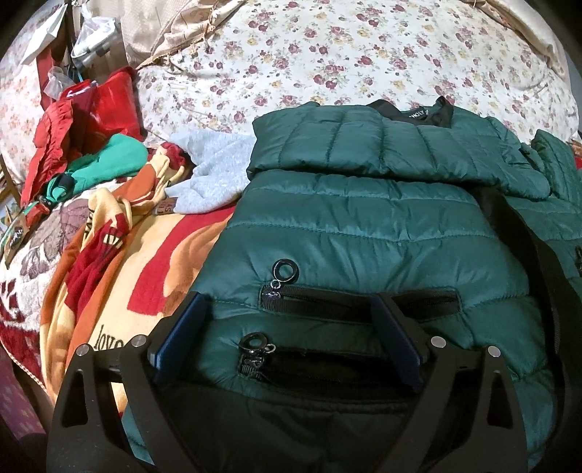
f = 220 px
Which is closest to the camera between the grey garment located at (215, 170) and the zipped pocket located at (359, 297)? the zipped pocket
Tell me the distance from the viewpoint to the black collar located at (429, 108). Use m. approximately 0.277 m
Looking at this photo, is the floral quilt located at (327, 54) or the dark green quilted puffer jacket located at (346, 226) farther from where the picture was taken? the floral quilt
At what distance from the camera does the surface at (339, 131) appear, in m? approximately 0.203 m
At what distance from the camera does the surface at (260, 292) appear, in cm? approximately 10.3 cm
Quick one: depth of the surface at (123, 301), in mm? approximately 160 mm
